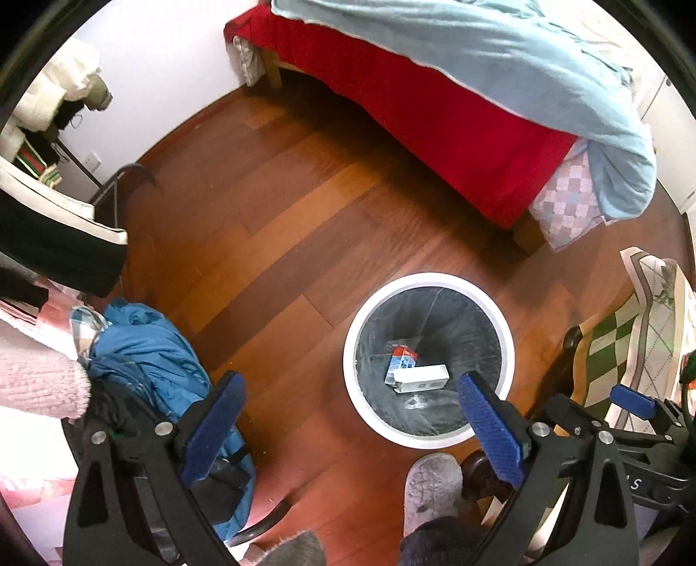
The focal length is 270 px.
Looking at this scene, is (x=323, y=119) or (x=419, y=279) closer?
(x=419, y=279)

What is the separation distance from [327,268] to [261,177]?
1.403 feet

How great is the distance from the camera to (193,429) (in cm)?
6.9

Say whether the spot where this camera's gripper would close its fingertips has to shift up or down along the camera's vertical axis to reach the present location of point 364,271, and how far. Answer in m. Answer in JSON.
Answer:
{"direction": "up", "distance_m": 0.096}

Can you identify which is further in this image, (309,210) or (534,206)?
(309,210)

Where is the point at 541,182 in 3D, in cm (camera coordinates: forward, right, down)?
(41.4, 39.7, -23.7)

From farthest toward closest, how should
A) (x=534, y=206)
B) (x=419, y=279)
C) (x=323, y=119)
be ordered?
(x=323, y=119) > (x=534, y=206) > (x=419, y=279)

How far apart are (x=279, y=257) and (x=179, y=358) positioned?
374 millimetres

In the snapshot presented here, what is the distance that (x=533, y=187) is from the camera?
1.438ft

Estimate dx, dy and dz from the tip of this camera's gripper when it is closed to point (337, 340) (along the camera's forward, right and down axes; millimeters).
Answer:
(489, -32, 70)

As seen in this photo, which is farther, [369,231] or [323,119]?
[323,119]

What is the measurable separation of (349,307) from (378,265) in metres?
0.131

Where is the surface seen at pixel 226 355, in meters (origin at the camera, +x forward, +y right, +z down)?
(0.616, -0.318, 0.153)

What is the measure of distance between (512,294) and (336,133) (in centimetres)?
80.7

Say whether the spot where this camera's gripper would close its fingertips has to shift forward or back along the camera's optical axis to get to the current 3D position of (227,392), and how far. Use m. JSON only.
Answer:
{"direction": "back", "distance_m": 0.036}

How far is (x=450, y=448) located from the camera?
52.3cm

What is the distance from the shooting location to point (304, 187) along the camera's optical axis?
0.772 meters

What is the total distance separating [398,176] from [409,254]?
278mm

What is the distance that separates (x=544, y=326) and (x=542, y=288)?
0.379 feet

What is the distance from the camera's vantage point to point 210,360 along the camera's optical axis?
61.3 centimetres

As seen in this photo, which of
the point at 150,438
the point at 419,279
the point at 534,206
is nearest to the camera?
the point at 150,438

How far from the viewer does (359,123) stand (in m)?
0.866

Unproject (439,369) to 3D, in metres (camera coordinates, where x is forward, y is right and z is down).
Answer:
(0.498, 0.175, 0.146)

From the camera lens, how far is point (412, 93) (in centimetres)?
50.2

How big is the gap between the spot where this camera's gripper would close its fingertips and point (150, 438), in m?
0.097

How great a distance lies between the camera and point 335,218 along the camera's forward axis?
2.386 feet

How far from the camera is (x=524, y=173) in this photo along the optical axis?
0.432 meters
